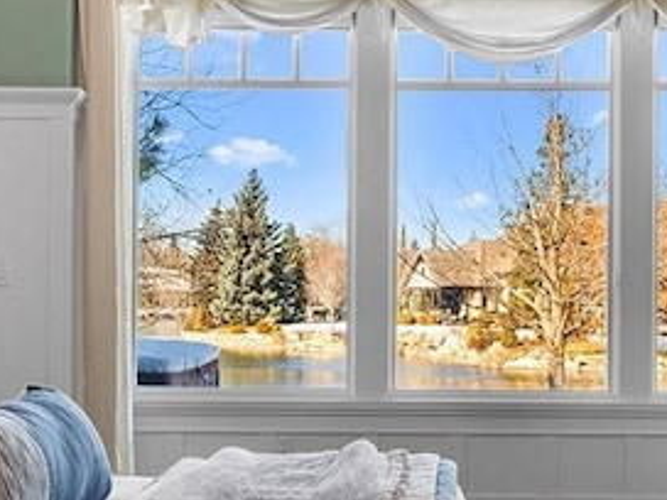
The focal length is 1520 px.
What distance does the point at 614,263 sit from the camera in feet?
20.4

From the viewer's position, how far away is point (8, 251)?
5.23 metres

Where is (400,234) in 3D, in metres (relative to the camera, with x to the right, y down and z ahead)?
(0.28, -0.07, 6.29)

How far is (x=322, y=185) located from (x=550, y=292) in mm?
1044

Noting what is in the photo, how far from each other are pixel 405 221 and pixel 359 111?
1.62ft

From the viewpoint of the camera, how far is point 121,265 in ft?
17.9

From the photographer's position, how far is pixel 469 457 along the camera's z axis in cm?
615

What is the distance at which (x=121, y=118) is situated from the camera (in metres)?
5.46

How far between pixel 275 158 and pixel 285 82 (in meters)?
0.32

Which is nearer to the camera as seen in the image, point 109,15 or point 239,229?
point 109,15

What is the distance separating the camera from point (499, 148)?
628 centimetres

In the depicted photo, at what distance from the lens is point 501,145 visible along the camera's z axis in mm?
6281

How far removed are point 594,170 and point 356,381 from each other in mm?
1310

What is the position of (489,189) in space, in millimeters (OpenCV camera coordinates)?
(645, -248, 6279)

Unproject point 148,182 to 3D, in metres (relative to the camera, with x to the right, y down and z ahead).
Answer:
(-0.76, -0.28, 6.31)

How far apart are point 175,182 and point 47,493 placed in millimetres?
3636

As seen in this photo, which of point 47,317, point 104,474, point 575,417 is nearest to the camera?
point 104,474

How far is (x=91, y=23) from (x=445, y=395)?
209cm

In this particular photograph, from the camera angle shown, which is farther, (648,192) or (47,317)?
(648,192)

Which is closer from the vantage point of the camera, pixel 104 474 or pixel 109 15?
pixel 104 474

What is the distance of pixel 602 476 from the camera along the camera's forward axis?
6153mm

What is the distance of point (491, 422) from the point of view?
6162 millimetres

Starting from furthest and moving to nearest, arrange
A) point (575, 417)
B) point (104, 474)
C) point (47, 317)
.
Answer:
point (575, 417)
point (47, 317)
point (104, 474)
